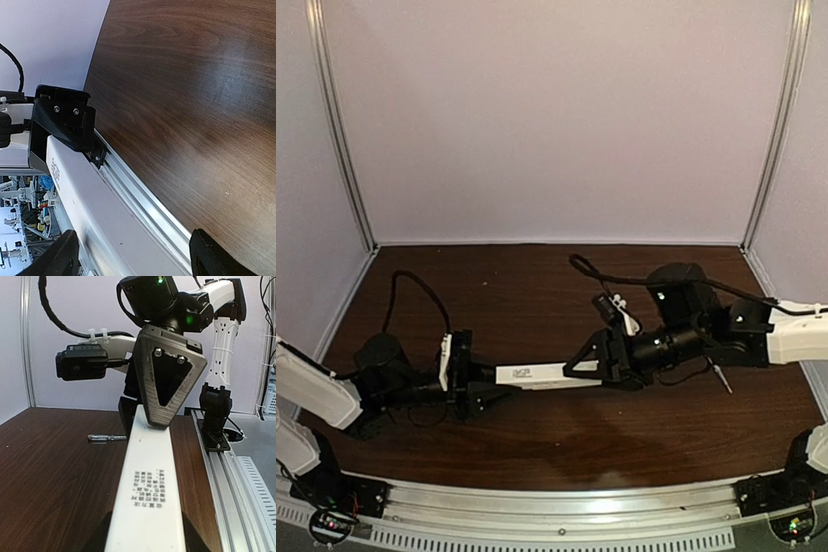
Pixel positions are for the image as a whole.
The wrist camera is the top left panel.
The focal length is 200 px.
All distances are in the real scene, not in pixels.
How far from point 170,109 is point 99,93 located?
0.888ft

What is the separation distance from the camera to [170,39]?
1.025ft

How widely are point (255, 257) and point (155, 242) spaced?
19.1 cm

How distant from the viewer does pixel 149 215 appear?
34.0 centimetres

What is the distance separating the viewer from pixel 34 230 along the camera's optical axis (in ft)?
9.713

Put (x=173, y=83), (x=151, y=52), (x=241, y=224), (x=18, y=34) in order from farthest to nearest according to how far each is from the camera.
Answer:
1. (x=18, y=34)
2. (x=151, y=52)
3. (x=173, y=83)
4. (x=241, y=224)

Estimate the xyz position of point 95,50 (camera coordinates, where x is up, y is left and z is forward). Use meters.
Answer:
(0.275, 0.133, 0.560)

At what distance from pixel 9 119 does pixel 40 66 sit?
0.448m

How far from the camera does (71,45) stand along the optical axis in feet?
1.774

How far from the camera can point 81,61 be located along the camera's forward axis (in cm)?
58.1

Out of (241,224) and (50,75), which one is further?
(50,75)

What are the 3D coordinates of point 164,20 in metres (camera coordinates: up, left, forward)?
(0.223, -0.052, 0.323)

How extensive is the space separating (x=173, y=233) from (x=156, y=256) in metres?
0.239

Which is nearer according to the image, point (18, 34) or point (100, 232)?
point (100, 232)

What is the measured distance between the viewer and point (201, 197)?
259 mm

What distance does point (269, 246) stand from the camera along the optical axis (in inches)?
6.73

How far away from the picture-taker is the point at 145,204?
1.150 feet
